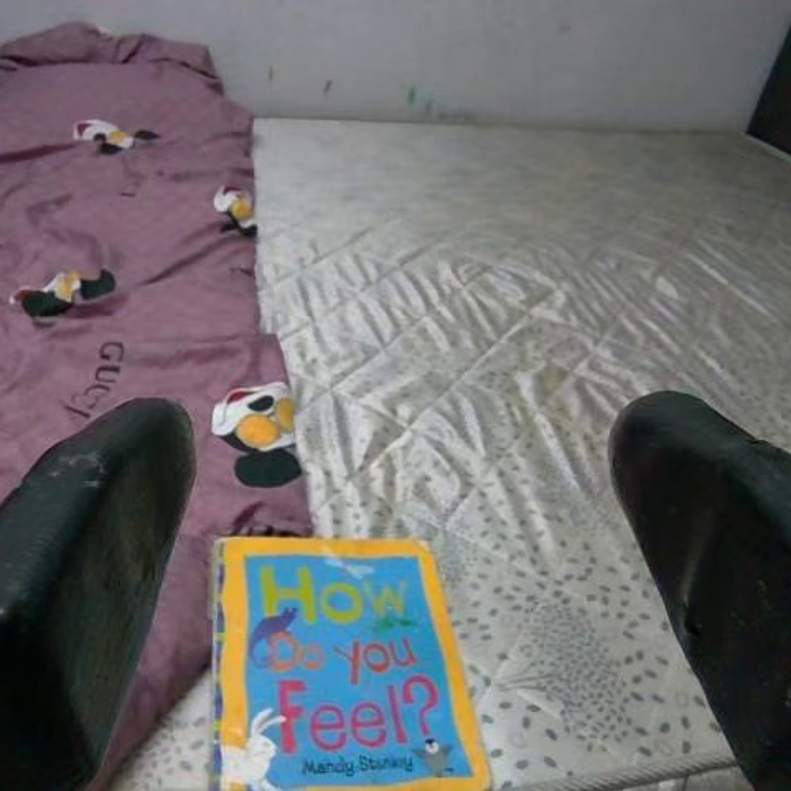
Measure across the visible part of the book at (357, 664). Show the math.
Actual span ≈ 15.8 cm
Edge pixels: (213, 664), (460, 664)
Span in the image = 460 - 213 = 247 px
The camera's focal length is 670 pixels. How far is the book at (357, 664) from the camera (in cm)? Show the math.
Depth = focal length · actual span / span in the image = 670 · 15.8 / 247 = 42.9 cm
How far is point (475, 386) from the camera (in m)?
0.689
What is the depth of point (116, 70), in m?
1.145
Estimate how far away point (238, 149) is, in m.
1.081
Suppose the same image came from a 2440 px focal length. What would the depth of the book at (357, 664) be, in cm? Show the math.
Depth = focal length · actual span / span in the image = 2440 · 15.8 / 247 = 156.1 cm
